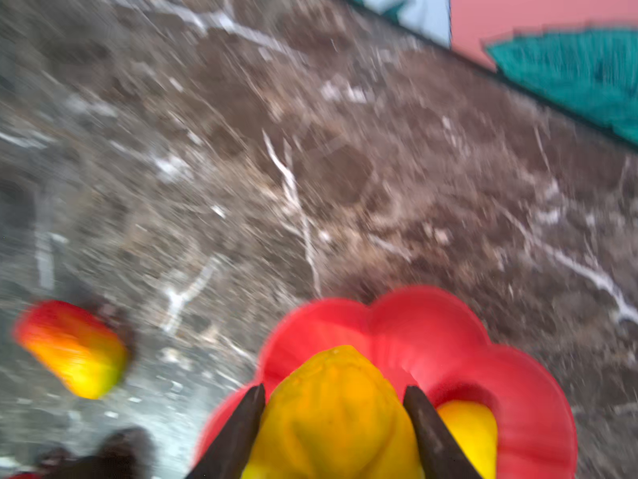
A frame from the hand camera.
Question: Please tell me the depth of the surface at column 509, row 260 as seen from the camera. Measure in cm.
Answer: 23.8 centimetres

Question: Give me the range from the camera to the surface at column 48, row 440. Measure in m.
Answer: 0.218 metres

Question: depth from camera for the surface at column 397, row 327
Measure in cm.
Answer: 20.5 centimetres

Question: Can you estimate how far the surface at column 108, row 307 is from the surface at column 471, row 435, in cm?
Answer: 29.6 centimetres

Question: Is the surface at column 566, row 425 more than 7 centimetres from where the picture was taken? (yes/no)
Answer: Yes

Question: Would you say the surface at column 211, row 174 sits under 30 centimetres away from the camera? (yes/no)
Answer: Yes

